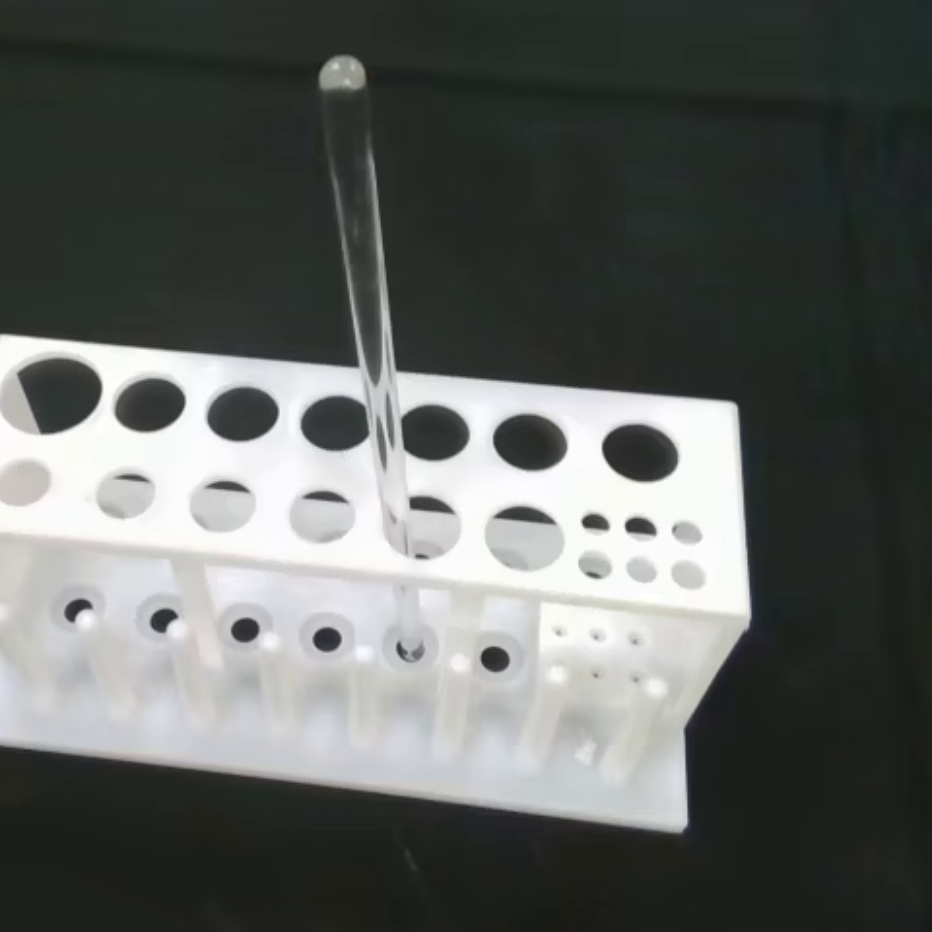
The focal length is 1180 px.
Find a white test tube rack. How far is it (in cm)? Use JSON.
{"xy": [331, 602], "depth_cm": 41.0}
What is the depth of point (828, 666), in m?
0.399
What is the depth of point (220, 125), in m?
0.550
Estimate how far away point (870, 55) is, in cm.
56.7
